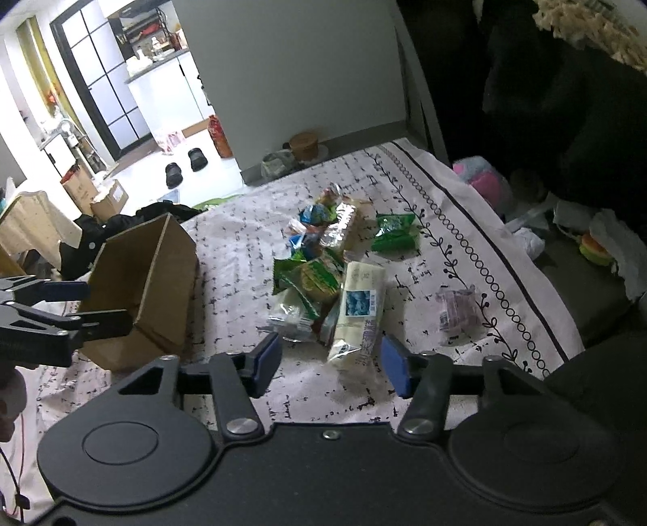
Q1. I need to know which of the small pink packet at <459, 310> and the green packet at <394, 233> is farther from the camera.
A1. the green packet

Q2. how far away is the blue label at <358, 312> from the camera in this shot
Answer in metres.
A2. 0.305 metres

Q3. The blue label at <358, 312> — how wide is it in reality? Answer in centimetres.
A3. 3.1 centimetres

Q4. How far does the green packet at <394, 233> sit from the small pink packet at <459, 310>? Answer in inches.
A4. 5.1 inches

